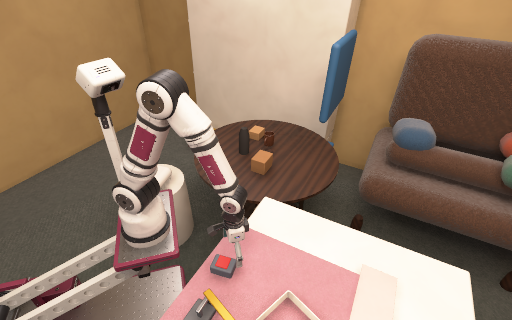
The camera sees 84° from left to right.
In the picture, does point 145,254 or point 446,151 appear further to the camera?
point 446,151

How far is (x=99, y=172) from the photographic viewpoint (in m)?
2.637

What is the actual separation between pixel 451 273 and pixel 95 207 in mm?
2352

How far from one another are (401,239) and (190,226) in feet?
5.099

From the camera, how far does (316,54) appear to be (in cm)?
209.7

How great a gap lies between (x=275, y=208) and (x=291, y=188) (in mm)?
324

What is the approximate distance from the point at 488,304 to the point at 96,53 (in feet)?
12.074

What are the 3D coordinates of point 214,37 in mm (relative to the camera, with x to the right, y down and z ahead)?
(-354, -1045, 2419)

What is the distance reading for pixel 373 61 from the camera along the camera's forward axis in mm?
2258

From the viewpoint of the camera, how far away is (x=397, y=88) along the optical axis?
209.0 centimetres

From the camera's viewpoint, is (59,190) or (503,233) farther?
(59,190)

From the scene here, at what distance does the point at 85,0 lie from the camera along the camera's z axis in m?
2.537

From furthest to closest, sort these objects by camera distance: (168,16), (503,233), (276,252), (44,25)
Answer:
(168,16)
(44,25)
(503,233)
(276,252)

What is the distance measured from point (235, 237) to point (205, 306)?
0.235m

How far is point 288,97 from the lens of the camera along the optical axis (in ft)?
7.813

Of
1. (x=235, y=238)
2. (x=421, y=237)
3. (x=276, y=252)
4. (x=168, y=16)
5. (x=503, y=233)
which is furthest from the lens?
(x=168, y=16)

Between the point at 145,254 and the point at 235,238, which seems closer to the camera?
the point at 235,238

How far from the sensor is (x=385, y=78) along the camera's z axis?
7.482 ft

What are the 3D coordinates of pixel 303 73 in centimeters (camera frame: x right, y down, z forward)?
(37.1, -67.6, 221.6)

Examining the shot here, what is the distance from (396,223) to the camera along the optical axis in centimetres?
222.4

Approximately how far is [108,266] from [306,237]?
4.615ft

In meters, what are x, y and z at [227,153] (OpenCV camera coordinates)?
(-0.186, -0.042, 1.850)

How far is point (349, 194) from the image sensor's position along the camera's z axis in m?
2.487
